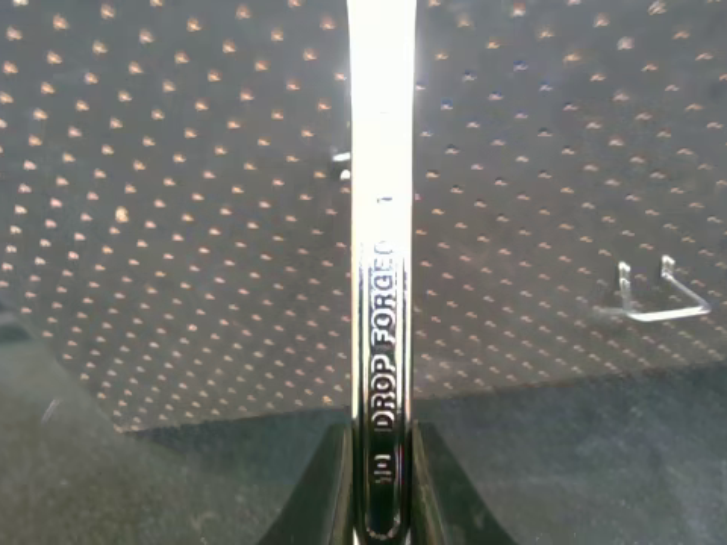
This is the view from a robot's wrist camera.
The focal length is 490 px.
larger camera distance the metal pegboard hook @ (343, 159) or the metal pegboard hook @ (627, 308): The metal pegboard hook @ (627, 308).
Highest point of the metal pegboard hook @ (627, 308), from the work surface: 11.3 cm.
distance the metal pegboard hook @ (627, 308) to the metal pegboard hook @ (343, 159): 22.6 cm.
